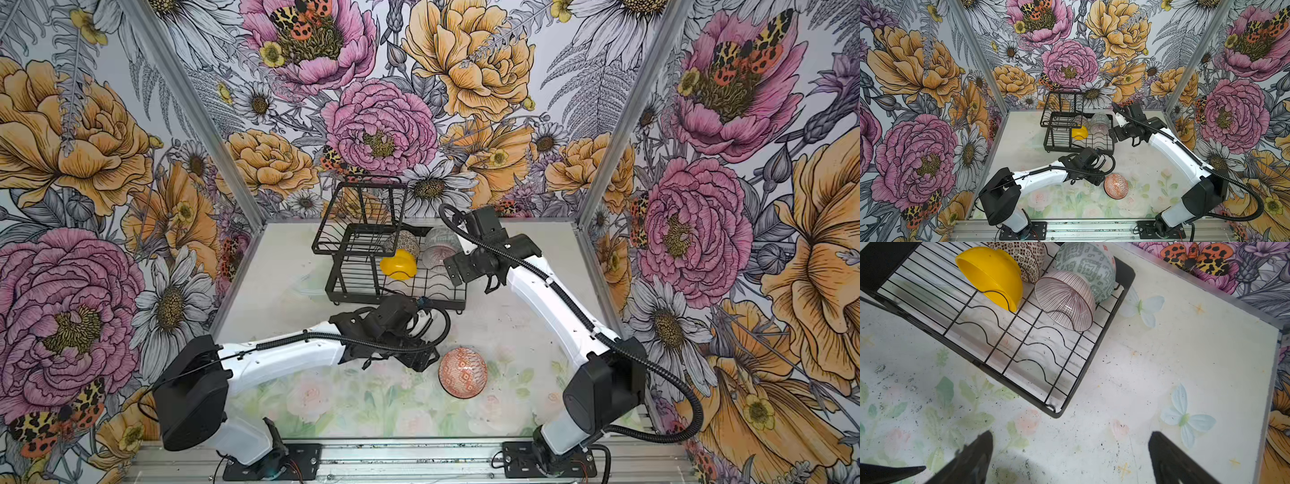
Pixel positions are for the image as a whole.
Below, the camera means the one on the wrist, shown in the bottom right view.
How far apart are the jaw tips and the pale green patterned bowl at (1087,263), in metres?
0.245 metres
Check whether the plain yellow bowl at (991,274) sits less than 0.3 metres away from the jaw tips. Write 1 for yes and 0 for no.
1
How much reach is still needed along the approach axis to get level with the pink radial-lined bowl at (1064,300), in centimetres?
26.0 centimetres
